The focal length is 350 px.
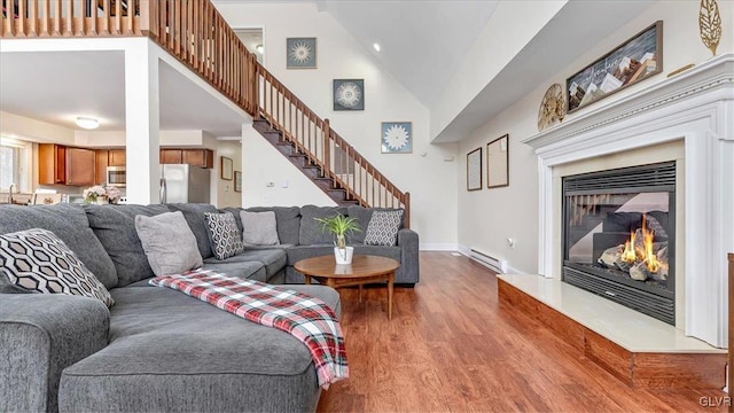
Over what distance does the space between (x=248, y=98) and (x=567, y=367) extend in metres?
5.33

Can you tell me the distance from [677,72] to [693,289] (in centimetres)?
113

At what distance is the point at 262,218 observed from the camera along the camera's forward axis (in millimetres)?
4078

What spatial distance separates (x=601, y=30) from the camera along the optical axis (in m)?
2.41

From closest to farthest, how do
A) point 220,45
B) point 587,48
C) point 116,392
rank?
point 116,392
point 587,48
point 220,45

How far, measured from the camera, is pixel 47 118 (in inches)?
210

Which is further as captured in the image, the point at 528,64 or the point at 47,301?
the point at 528,64

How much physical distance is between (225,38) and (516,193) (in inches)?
166

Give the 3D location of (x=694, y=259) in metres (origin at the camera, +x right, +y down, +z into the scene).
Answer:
(1.62, 0.26, 1.71)

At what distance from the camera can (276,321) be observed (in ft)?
4.03

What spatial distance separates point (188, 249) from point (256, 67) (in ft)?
14.5

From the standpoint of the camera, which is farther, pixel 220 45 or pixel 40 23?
pixel 220 45

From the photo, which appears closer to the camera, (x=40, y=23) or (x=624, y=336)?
(x=624, y=336)

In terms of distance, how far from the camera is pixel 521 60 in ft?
9.25

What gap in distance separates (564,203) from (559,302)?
3.17 ft

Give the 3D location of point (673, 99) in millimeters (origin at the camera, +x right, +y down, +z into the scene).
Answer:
(1542, -539, 1742)

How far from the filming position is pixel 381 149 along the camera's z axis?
6.52 meters

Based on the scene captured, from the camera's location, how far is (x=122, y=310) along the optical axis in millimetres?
1496

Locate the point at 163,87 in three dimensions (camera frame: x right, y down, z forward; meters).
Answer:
(-2.26, -1.32, 3.86)

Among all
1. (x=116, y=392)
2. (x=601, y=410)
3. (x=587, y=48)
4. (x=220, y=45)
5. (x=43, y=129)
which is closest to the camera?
(x=116, y=392)

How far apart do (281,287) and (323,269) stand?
86 cm

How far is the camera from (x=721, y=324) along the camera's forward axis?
160 centimetres

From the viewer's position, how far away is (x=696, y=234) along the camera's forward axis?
1.70 metres
